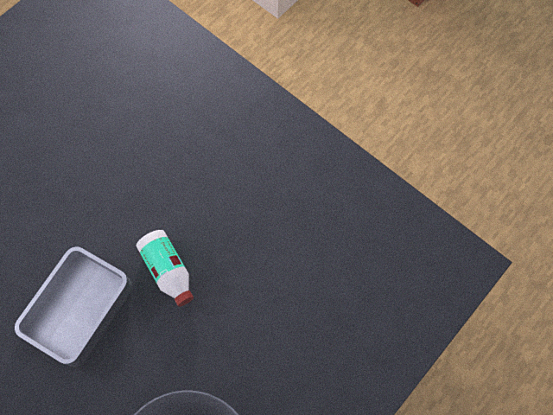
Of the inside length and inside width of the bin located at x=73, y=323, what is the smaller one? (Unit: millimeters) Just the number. 110
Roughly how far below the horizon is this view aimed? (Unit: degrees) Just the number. 69
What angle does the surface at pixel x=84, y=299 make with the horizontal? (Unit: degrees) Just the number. 0
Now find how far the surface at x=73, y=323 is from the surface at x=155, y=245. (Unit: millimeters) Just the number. 196
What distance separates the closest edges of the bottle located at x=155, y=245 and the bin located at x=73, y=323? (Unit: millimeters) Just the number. 39
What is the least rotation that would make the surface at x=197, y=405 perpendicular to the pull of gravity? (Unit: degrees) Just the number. 77
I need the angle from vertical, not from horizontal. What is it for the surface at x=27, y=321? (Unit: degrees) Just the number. 3
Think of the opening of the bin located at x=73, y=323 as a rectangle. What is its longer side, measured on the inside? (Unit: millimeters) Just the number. 162
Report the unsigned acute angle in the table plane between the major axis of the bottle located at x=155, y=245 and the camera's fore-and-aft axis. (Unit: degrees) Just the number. 32
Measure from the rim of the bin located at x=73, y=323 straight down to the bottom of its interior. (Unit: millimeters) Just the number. 37
